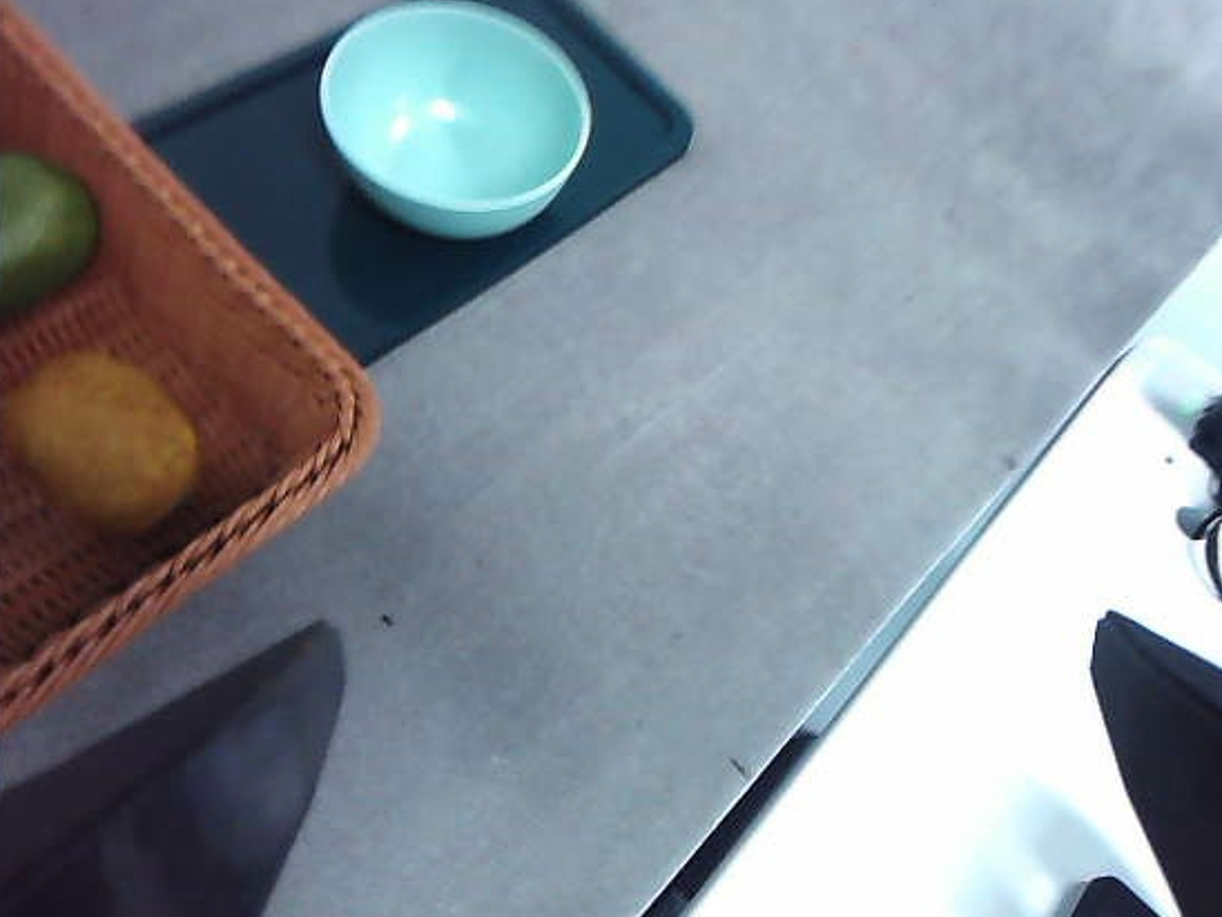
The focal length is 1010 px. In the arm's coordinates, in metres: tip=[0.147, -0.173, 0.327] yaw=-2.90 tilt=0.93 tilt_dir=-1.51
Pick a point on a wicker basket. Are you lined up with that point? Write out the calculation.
Wicker basket: pixel (172, 297)
Where the gripper would land if it went straight down: (535, 902)
Offset right in the image: about -0.171 m
Offset up in the image: about 0.217 m
Image right, in the arm's axes = (cos(yaw), sin(yaw)) = (cos(-2.90), sin(-2.90)) = (-0.971, -0.239)
Image up, in the arm's axes = (-sin(yaw), cos(yaw)) = (0.239, -0.971)
Move = offset right * image right + offset up * image up = -0.171 * (-0.971, -0.239) + 0.217 * (0.239, -0.971) = (0.218, -0.170) m
Goal = tip + move = (0.147, -0.173) + (0.218, -0.170) = (0.365, -0.343) m
Distance to move = sqrt(0.218^2 + (-0.170)^2) = 0.276 m
Lined up (within 0.02 m)? 0.276 >= 0.02, so no
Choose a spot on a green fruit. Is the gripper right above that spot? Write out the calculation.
Green fruit: pixel (43, 208)
Where the gripper would land if it went straight down: (535, 902)
Offset right in the image: about -0.215 m
Offset up in the image: about 0.231 m
Image right, in the arm's axes = (cos(yaw), sin(yaw)) = (cos(-2.90), sin(-2.90)) = (-0.971, -0.239)
Image up, in the arm's axes = (-sin(yaw), cos(yaw)) = (0.239, -0.971)
Move = offset right * image right + offset up * image up = -0.215 * (-0.971, -0.239) + 0.231 * (0.239, -0.971) = (0.264, -0.173) m
Goal = tip + move = (0.147, -0.173) + (0.264, -0.173) = (0.411, -0.346) m
Distance to move = sqrt(0.264^2 + (-0.173)^2) = 0.316 m
Lined up (within 0.02 m)? 0.316 >= 0.02, so no
